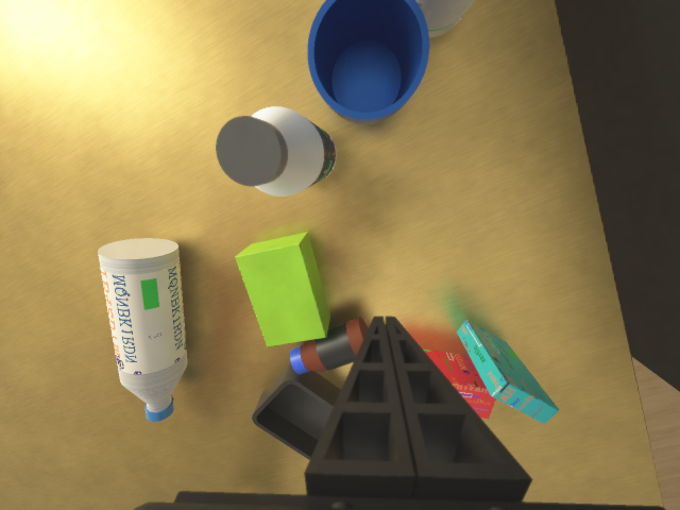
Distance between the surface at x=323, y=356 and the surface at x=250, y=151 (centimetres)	24 cm
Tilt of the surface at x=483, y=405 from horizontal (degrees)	0°
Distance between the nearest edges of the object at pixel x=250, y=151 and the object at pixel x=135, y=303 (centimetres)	14 cm
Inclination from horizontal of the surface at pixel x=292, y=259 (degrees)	0°
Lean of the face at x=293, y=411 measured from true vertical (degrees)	90°
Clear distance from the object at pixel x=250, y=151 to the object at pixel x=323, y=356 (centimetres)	15 cm
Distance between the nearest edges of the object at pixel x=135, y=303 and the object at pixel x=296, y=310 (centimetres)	7 cm
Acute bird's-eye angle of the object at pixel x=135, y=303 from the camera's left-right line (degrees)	84°
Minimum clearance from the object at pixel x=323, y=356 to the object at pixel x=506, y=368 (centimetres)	10 cm
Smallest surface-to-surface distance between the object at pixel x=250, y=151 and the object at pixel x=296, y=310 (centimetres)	5 cm
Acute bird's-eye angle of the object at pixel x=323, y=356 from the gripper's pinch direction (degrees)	25°
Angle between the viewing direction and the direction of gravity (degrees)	19°
